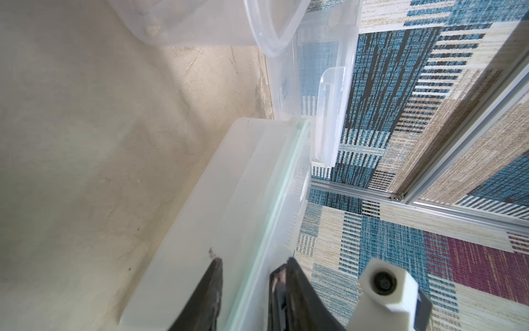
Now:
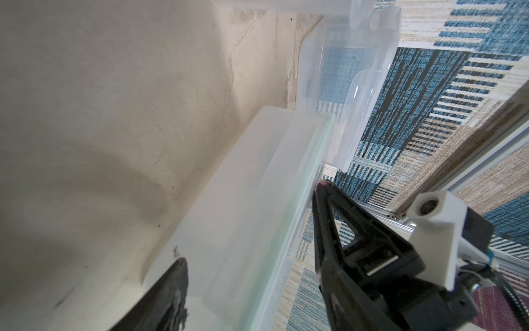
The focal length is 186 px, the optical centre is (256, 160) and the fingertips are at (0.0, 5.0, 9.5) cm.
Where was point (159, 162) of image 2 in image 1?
[115, 211]
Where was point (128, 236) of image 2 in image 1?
[93, 289]
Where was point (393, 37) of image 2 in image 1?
[352, 31]
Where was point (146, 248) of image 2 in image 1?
[119, 294]
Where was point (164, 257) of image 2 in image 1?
[140, 298]
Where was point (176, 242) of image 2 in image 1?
[151, 280]
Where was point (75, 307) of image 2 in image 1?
out of view
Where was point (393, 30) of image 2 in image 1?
[350, 25]
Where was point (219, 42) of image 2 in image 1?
[162, 79]
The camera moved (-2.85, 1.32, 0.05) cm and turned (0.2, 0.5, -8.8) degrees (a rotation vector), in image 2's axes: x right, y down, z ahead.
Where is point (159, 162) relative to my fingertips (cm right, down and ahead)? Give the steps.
In image 1: (115, 211)
Lens distortion: small
Without the rotation = (115, 211) rotated by (-0.2, -0.5, 8.8) degrees = (106, 190)
Shift in x = 106 − 159 = -53 px
Pixels from centre = 106 − 256 = -150 px
Depth = (focal length × move right − pixels from centre × move ahead) ÷ shift = (186 × (-2.85) − (-150) × 0.05) ÷ (-53) = (-530.1 − (-7.5)) ÷ (-53) = -522.6 ÷ (-53) = 9.9 cm
Right of the camera = (x − centre x) × depth ÷ focal length = (159 − 256) × 9.9 ÷ 186 = -5.2 cm
Down from the camera = (y − centre y) × depth ÷ focal length = (162 − 160) × 9.9 ÷ 186 = 0.1 cm
From the fingertips = (right, down, depth) − fingertips = (-5.2, 0.1, 9.9) − (0.0, 5.0, 9.5) = (-5.2, -4.9, 0.4) cm
Is that point where the fingertips would close? no
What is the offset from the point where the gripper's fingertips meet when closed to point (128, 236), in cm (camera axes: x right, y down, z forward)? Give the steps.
In image 1: (93, 289)
Lens distortion: small
Without the rotation = (93, 289) rotated by (-0.2, -0.5, 8.8) degrees = (72, 264)
Shift in x = 72 − 128 = -56 px
Pixels from centre = 72 − 256 = -184 px
Depth = (focal length × move right − pixels from centre × move ahead) ÷ shift = (186 × (-2.85) − (-184) × 0.05) ÷ (-56) = (-530.1 − (-9.2)) ÷ (-56) = -520.9 ÷ (-56) = 9.3 cm
Right of the camera ≈ -6.4 cm
Down from the camera ≈ 3.6 cm
From the fingertips = (right, down, depth) − fingertips = (-6.4, 3.6, 9.3) − (0.0, 5.0, 9.5) = (-6.4, -1.4, -0.2) cm
Is that point where the fingertips would close? no
